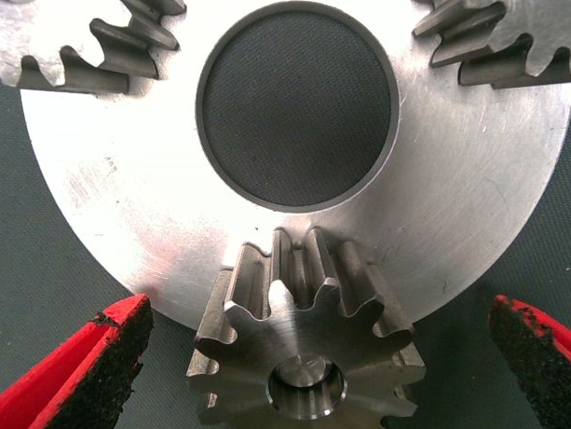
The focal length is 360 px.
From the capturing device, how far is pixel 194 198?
9.6 cm

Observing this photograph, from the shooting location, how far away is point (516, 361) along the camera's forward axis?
0.282 feet

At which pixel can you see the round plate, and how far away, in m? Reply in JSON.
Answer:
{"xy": [472, 209], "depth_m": 0.095}

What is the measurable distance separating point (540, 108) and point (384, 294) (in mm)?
61

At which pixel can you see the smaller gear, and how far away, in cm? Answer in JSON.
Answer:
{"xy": [305, 353], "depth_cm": 7.6}

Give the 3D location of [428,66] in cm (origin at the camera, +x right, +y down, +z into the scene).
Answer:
(3.4, -3.6, 8.5)

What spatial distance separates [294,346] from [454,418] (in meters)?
0.089

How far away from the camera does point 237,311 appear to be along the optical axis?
0.237 ft

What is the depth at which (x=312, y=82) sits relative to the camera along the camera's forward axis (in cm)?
9.2

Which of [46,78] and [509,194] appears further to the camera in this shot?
[509,194]

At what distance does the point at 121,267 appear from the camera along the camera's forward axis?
10.2 centimetres

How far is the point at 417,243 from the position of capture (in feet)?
0.323

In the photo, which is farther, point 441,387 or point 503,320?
point 441,387

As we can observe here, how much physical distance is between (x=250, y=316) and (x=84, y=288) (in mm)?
66

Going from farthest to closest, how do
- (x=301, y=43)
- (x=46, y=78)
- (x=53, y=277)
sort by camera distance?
1. (x=53, y=277)
2. (x=301, y=43)
3. (x=46, y=78)

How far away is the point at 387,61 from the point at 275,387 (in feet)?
0.269

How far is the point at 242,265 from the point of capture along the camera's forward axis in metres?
0.086

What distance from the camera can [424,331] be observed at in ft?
0.374

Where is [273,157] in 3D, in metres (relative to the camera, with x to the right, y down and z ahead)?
(-0.003, -0.016, 0.098)
